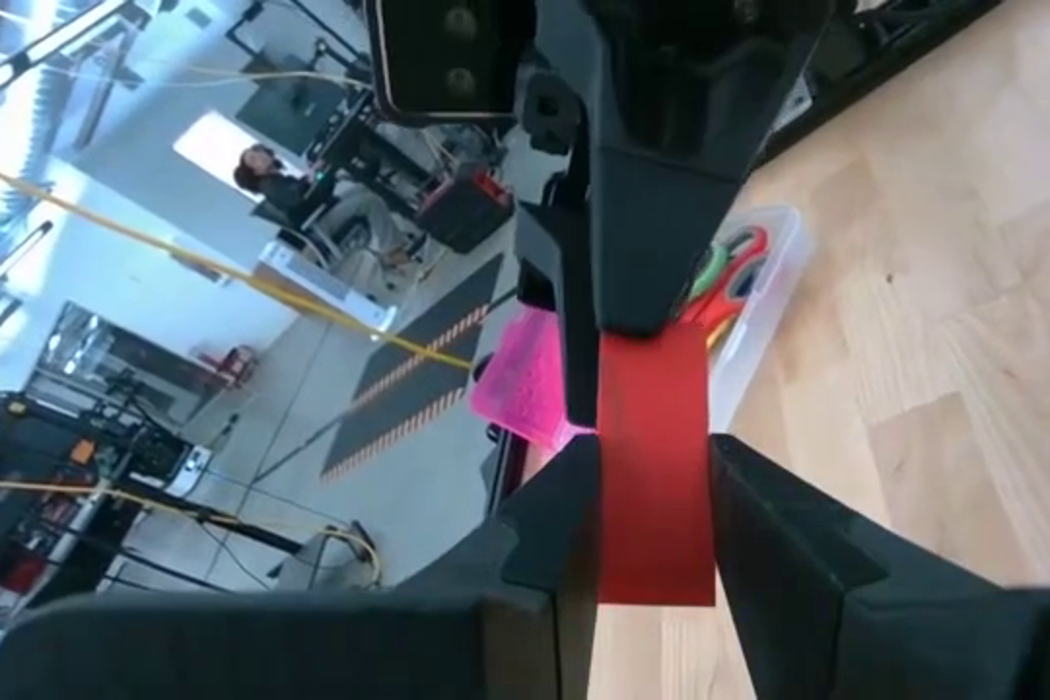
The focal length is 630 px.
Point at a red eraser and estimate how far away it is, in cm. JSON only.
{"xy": [658, 551], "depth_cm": 10.1}
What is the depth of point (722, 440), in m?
0.10
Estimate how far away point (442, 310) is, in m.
3.77
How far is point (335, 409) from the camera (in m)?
4.26
